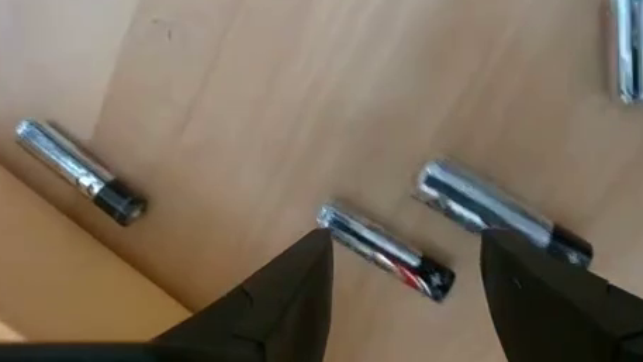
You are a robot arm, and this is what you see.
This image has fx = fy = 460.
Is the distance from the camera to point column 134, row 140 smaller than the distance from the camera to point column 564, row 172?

Nope

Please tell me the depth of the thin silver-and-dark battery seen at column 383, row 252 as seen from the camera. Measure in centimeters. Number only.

13.1

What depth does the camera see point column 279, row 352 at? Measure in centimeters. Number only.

6.8

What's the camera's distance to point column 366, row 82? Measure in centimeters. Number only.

12.5

